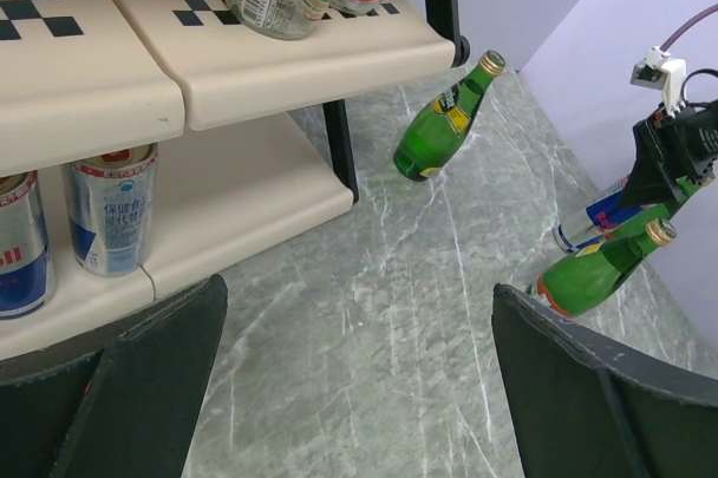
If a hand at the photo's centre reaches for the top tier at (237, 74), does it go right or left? left
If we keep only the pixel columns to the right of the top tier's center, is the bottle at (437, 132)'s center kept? yes
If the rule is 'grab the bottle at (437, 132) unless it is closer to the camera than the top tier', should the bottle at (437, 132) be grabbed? yes
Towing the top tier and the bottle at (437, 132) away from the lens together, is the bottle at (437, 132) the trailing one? no
